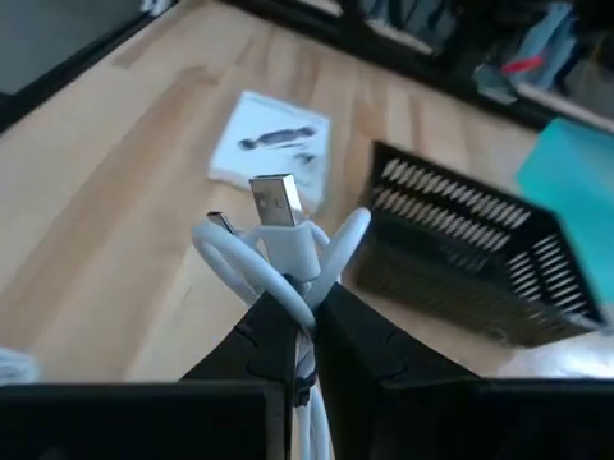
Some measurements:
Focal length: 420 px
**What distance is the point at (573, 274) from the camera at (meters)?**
Roughly 0.289 meters

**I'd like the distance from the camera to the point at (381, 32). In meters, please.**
Roughly 0.587 meters

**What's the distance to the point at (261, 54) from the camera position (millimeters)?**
Roughly 467 millimeters

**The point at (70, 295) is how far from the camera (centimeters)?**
Roughly 20.2 centimeters

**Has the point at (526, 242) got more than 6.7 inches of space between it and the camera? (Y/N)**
Y

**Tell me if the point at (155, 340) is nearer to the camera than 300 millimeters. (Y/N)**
Y

